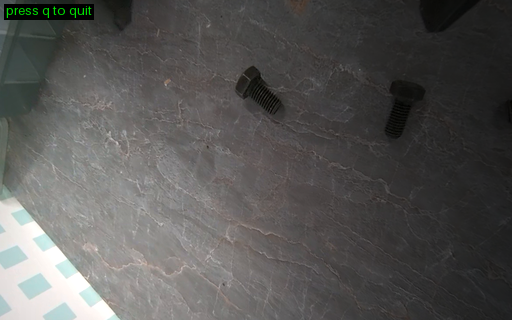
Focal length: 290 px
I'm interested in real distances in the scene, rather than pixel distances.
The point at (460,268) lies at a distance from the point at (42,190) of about 52.3 centimetres.
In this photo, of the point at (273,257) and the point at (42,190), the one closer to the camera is the point at (273,257).
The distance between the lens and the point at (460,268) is 18.7 centimetres.
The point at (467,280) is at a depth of 18.6 centimetres.
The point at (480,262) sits 18.0 centimetres from the camera.
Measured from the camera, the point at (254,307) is 29.2 centimetres away.
